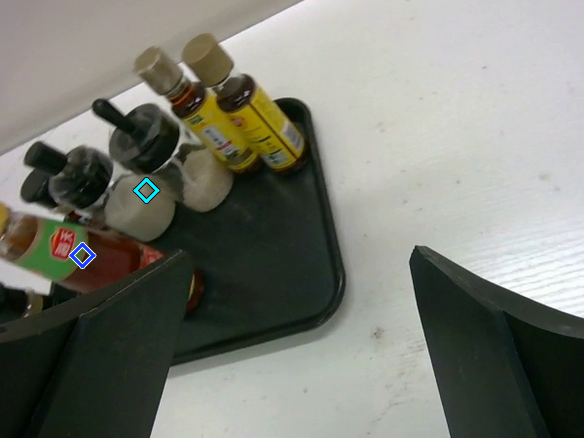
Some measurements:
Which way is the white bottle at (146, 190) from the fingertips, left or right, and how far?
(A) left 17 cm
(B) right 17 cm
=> A
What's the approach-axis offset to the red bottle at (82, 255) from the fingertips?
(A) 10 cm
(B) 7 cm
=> B
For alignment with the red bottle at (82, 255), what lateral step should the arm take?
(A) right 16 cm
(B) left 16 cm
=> B
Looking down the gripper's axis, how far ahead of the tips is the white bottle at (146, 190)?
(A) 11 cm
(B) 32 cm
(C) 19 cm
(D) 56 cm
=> C
